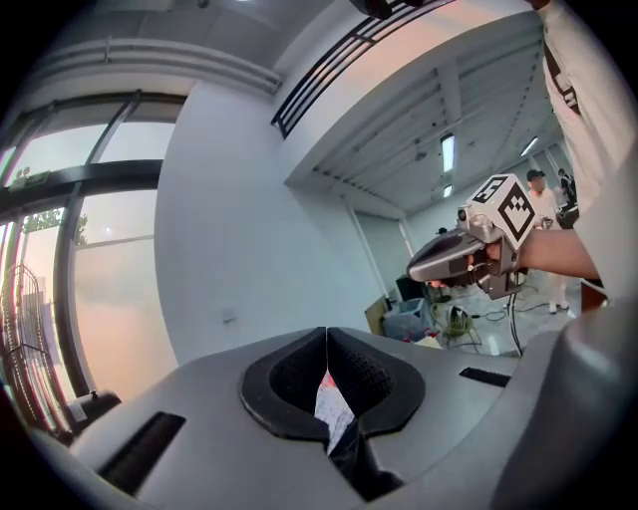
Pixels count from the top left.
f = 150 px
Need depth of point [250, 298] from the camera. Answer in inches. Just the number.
37.2
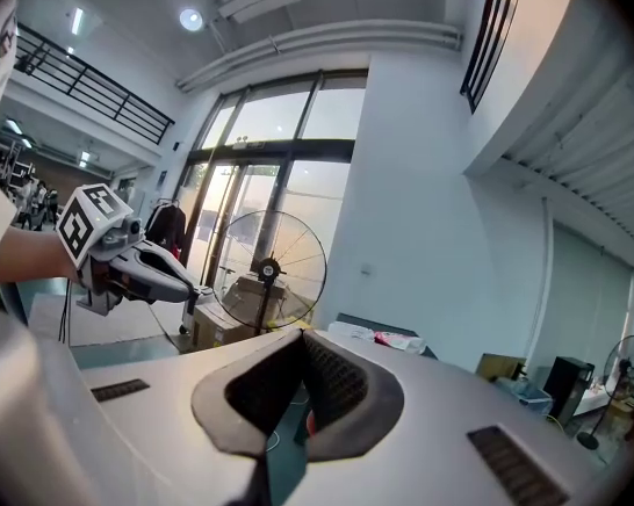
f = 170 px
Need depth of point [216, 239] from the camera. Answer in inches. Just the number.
96.7
